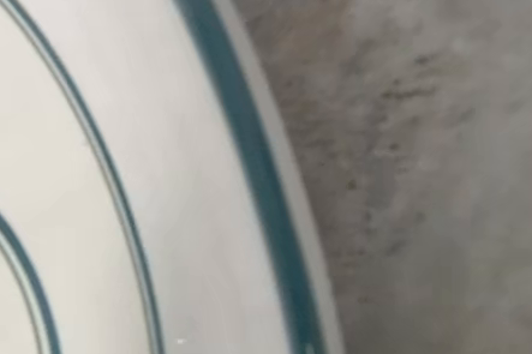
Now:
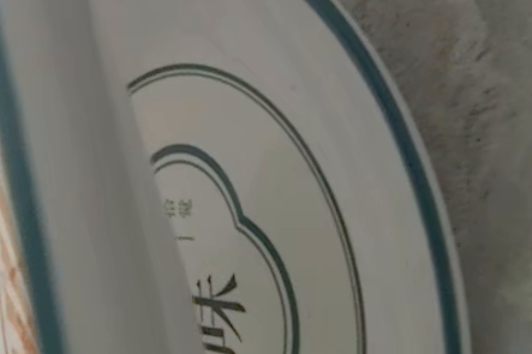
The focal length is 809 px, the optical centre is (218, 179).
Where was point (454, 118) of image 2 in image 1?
[353, 95]
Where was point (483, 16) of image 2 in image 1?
out of view
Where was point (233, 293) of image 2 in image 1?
out of view
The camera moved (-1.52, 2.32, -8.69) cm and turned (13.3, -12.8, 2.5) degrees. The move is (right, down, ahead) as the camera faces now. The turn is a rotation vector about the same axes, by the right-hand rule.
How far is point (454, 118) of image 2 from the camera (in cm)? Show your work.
Match in image 1: (353, 95)
Lens distortion: small
With the camera's turn undone = (353, 95) rotated by (-13.3, 12.8, -2.5) degrees = (551, 275)
Parallax in y = 275 − 118 = 157 px
Pixels from centre = 275 − 179 = 96 px
Depth = (focal length × move down − pixels from centre × move ahead) ÷ parallax = (809 × 2.32 − 96 × (-8.69)) ÷ 157 = (1876.88 − (-834.24)) ÷ 157 = 2711.12 ÷ 157 = 17.3 cm
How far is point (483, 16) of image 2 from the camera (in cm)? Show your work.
Match in image 1: out of view, so can't triangulate
Depth ≈ 16.7 cm
